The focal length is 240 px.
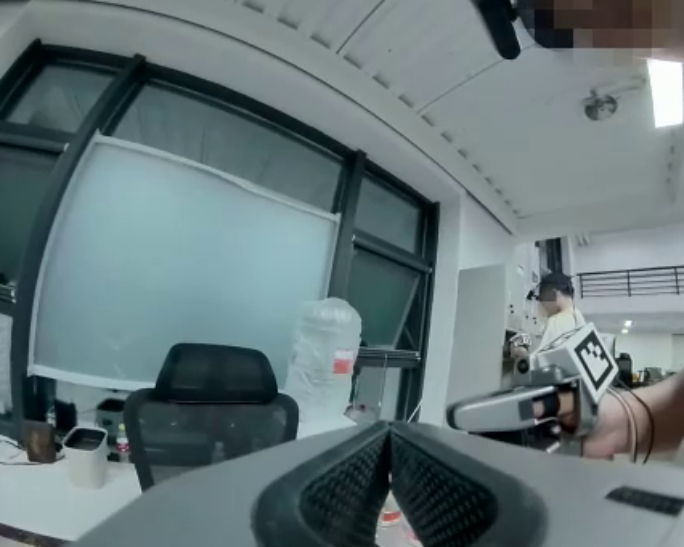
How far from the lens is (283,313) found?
58.23 inches

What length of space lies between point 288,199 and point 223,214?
0.414 meters

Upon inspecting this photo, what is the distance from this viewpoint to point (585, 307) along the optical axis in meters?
5.006

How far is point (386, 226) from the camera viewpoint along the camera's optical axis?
81.23 inches

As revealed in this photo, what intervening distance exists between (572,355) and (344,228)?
5.105ft

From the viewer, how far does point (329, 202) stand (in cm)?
182.1

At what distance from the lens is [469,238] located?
2.000 metres

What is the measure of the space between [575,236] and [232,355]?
28.932 ft

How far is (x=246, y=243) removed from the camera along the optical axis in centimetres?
142.3

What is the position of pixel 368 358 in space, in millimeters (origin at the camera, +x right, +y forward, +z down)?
(180, 1640, 604)

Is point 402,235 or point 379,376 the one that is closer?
point 379,376

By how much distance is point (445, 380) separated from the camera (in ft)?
5.342

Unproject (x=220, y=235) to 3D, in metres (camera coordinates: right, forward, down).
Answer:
(-0.690, 1.348, -0.227)

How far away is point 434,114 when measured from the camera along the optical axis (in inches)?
64.29

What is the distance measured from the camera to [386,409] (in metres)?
1.900

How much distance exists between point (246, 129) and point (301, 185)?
1.809ft

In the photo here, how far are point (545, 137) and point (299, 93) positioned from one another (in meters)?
1.826

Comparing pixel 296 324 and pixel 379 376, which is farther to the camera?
pixel 379 376

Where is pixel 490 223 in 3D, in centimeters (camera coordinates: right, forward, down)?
(156.3, 229.5, -57.4)

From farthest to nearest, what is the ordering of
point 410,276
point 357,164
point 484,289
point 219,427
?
point 410,276
point 357,164
point 484,289
point 219,427

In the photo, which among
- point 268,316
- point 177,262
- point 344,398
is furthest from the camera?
point 268,316

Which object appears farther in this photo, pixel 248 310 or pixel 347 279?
pixel 347 279

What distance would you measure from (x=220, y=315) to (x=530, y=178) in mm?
2800
